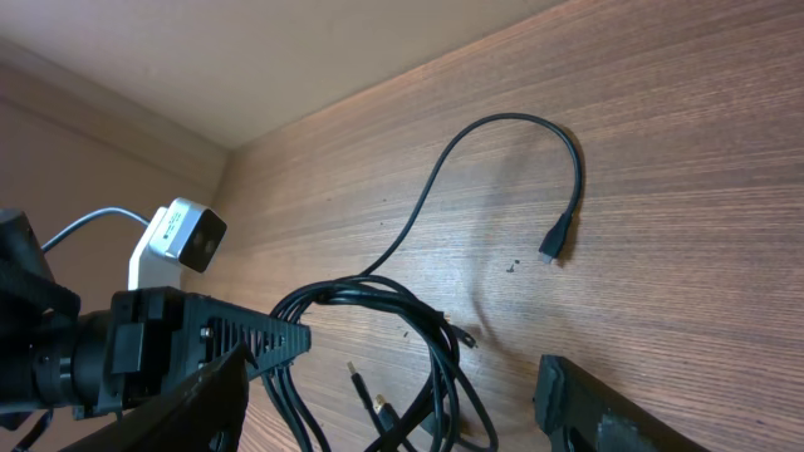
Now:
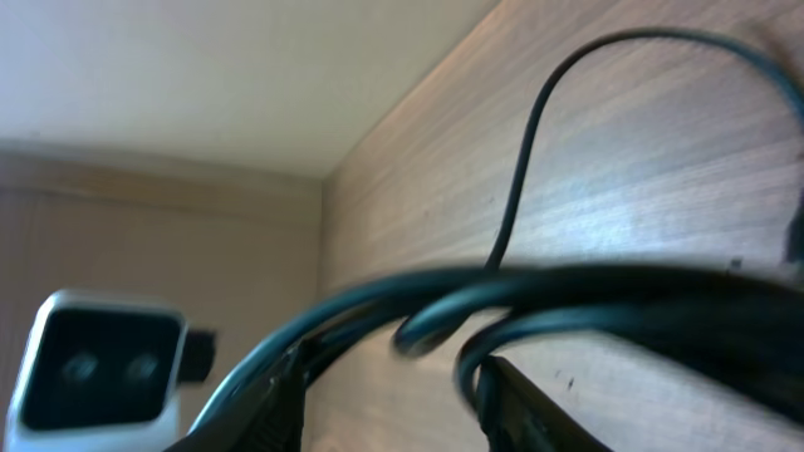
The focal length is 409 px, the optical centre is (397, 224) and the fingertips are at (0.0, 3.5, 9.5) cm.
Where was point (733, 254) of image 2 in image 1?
[515, 258]
